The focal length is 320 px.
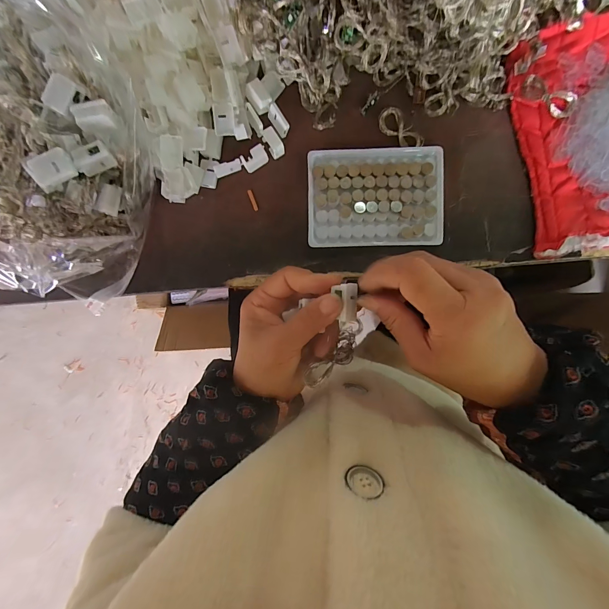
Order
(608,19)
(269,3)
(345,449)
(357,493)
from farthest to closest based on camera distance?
(608,19) > (269,3) > (345,449) > (357,493)

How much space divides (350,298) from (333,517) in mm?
135

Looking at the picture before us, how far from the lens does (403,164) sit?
30.6 cm

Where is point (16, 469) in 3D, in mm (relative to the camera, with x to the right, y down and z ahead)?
(-1024, 589, 1123)

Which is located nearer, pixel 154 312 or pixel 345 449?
pixel 345 449

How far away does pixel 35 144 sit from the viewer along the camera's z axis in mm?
242

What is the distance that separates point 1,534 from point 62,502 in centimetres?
29.0

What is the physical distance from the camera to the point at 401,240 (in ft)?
1.025

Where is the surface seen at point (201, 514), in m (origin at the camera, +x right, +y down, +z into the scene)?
(-0.063, 0.128, 0.192)

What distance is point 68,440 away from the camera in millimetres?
1085

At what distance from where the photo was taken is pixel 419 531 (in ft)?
0.554

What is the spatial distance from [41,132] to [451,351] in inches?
13.08

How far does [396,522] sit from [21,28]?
480mm

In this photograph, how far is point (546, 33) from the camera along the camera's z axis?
296 millimetres

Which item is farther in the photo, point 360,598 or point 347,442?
point 347,442

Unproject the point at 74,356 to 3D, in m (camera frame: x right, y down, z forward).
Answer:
(-0.806, 0.183, 1.106)

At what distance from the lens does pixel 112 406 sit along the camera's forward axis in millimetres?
1080

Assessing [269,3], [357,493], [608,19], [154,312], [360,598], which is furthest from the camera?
[154,312]

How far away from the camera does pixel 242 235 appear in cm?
33.1

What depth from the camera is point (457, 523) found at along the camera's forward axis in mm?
168

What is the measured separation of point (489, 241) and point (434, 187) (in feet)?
0.251

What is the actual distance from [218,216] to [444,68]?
0.248 metres

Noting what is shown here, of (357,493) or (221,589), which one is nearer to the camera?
(221,589)
